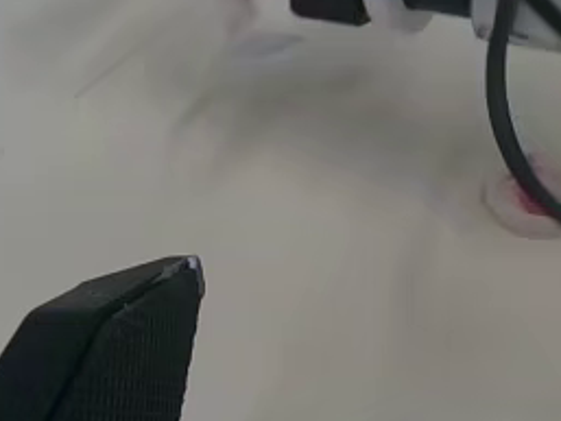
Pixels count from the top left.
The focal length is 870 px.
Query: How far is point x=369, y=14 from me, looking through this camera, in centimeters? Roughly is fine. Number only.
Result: 30
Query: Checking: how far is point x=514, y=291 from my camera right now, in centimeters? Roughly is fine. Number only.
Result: 29
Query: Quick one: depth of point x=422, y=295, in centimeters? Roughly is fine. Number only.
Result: 30
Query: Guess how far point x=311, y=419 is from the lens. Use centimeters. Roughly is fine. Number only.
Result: 26
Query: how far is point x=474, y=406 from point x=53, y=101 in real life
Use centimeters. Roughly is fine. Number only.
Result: 24
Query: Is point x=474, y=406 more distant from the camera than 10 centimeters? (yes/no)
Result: Yes
